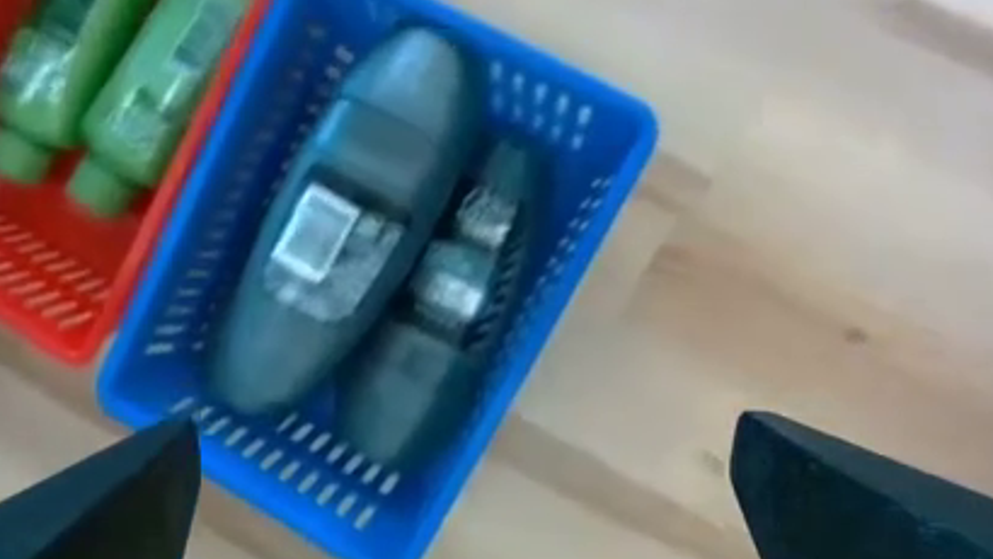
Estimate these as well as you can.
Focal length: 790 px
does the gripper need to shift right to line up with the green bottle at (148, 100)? Nope
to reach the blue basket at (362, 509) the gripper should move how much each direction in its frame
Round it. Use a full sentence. Move the gripper 1 inch to the left, 3 inches down and 4 inches forward.
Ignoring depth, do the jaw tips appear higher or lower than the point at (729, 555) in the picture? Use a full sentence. The jaw tips are higher in the picture.
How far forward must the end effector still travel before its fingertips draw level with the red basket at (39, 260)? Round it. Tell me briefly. The red basket at (39, 260) is 7 inches ahead.
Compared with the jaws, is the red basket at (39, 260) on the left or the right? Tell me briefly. Should be left.
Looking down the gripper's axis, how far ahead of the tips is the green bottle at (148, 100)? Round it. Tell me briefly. Close to 7 inches.
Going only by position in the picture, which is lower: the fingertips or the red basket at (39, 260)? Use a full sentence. The fingertips are lower in the picture.
